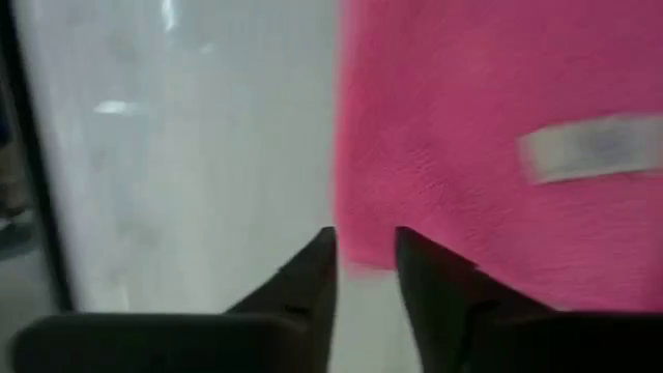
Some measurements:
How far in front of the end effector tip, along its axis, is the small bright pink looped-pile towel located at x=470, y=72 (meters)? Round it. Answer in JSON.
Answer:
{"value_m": 0.05}
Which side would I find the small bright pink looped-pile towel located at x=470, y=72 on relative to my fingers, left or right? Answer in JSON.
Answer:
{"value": "right"}
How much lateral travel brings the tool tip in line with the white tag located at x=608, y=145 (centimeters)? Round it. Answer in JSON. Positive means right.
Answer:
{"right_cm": 9}
